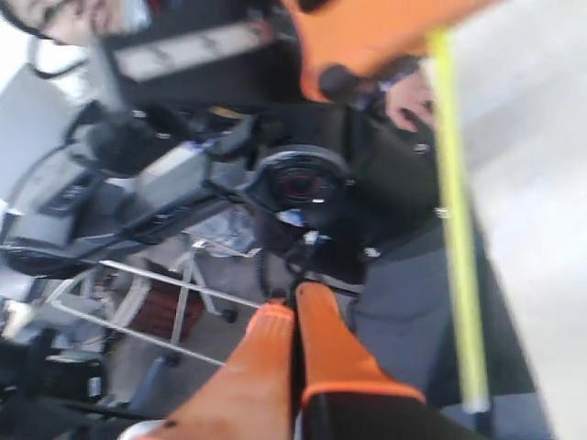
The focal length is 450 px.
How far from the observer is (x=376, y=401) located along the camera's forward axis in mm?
67

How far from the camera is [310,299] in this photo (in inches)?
4.18

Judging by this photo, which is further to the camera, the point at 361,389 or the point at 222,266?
the point at 222,266

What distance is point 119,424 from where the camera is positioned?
0.537 metres

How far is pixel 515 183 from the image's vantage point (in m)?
0.336

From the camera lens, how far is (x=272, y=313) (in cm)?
9.9

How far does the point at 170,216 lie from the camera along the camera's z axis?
41.7cm

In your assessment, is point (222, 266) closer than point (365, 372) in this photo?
No

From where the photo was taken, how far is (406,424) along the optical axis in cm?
6.0

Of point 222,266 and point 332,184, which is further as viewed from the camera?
point 222,266

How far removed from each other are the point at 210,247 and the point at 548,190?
1943 millimetres

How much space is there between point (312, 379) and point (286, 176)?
219mm

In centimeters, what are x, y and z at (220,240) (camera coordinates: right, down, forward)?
(-32.3, 18.0, 203.1)

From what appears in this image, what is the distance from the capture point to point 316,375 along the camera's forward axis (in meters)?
0.076

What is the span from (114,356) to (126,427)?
2.357 meters

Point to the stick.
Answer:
[455,211]

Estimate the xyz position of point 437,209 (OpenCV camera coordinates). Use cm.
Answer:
(11.2, 0.7, 35.2)

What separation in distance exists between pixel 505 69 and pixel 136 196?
0.355 metres
